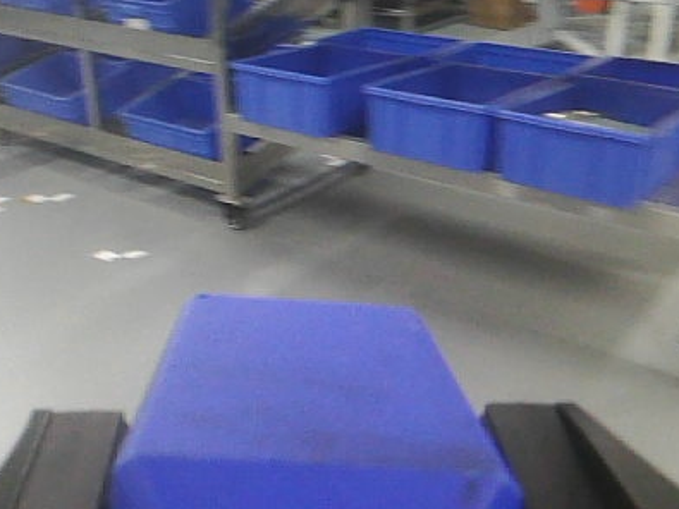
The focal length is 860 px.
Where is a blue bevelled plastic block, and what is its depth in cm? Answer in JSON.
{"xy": [313, 485], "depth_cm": 8.8}
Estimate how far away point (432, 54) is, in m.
2.465
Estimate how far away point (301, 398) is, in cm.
10.3
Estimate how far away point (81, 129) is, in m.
3.049
